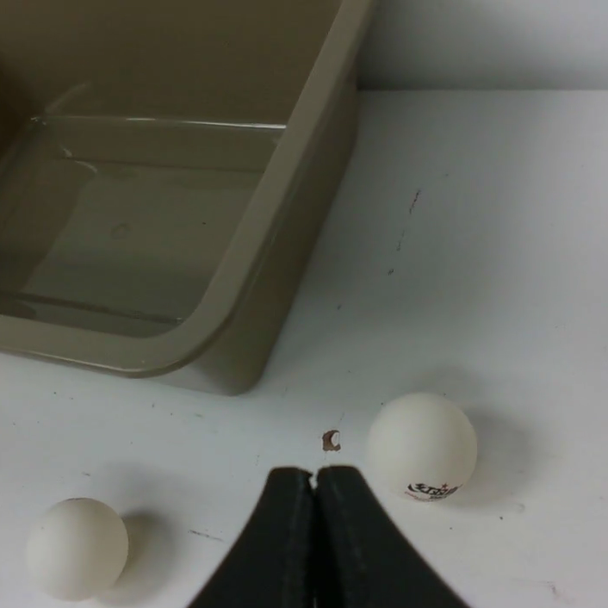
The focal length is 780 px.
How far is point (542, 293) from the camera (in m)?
0.336
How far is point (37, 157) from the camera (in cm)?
51.1
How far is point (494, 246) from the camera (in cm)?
35.7
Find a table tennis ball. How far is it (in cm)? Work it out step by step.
Position in the image: (421, 444)
Opposite edges: (370, 433), (475, 459)
Apparent span = sqrt((475 - 370)^2 + (459 - 433)^2) = 108 px
Actual span: about 3.9 cm
Depth = focal length * actual span / apparent span = 780 * 3.9 / 108 = 28.2 cm
